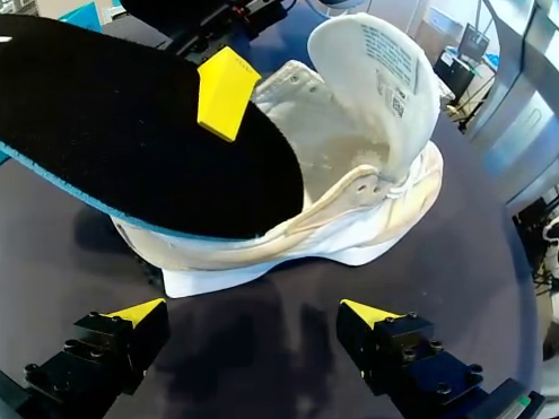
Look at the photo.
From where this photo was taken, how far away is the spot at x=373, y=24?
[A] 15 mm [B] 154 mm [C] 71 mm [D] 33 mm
[C] 71 mm
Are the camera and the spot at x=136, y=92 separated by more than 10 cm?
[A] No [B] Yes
[A] No
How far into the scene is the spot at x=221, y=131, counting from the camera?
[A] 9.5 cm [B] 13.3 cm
[A] 9.5 cm
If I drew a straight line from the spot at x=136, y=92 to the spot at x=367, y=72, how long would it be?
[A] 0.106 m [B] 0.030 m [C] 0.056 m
[A] 0.106 m
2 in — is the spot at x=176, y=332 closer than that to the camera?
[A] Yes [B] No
[B] No
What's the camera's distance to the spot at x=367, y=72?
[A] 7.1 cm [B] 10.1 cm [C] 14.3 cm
[B] 10.1 cm
